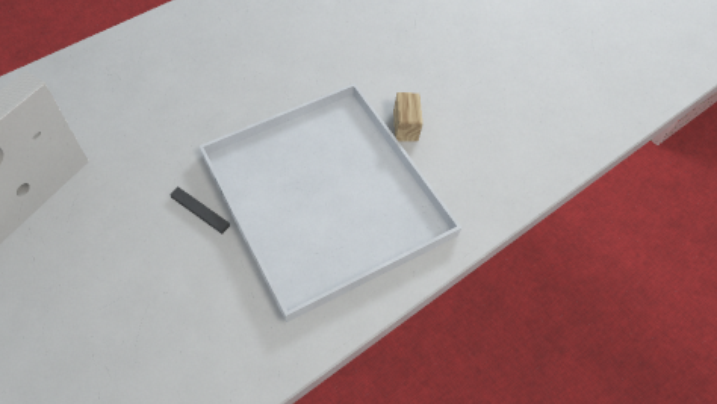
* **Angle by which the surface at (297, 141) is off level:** 0°
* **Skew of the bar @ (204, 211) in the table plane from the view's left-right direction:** 34°
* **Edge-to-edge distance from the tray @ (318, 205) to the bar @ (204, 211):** 0.7 cm
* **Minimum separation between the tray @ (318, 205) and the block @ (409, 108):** 0.6 cm
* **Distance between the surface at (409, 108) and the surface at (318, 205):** 15.3 cm
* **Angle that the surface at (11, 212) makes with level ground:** 90°
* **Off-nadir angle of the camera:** 30°
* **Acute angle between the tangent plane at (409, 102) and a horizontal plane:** 0°
